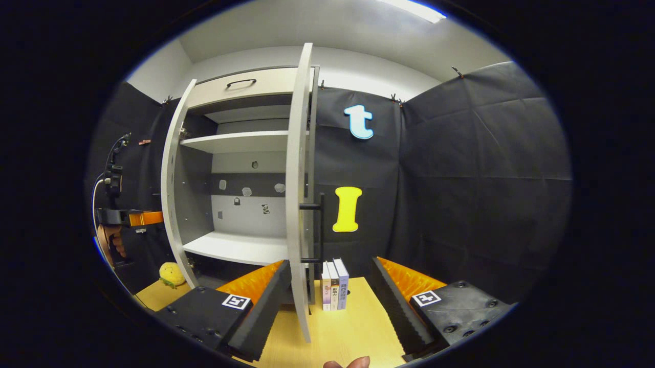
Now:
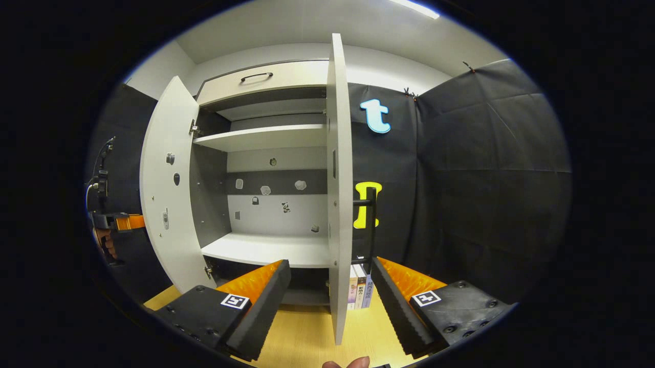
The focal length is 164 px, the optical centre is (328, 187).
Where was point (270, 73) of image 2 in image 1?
[254, 80]
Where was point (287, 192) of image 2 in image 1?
[267, 194]
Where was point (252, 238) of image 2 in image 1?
[232, 238]
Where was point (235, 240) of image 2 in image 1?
[217, 239]
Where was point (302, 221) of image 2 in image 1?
[280, 222]
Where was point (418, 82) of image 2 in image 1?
[408, 87]
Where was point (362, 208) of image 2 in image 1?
[342, 212]
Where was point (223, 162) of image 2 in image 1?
[208, 163]
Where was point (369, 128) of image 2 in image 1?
[352, 133]
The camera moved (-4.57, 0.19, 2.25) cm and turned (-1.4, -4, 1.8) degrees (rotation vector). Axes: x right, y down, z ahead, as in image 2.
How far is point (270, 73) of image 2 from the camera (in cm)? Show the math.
In image 1: (254, 80)
Lens distortion: too large to triangulate
Estimated depth: about 37.1 cm
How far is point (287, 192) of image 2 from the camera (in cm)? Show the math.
In image 1: (267, 194)
Lens distortion: small
Corrected for the turn = (267, 194) rotated by (1.4, 4, -1.8) degrees = (280, 192)
Shift in x = 280 - 287 = -7 px, too small to triangulate
Estimated depth: about 68.3 cm
